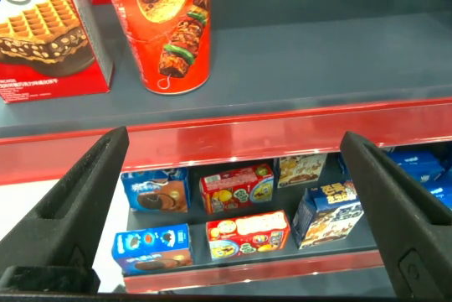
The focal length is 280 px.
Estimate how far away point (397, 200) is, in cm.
8.9
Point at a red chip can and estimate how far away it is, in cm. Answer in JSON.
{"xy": [165, 24], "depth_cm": 22.6}
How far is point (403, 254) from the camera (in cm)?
8.6
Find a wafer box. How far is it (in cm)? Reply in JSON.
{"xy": [29, 41], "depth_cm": 23.8}
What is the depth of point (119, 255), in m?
0.505
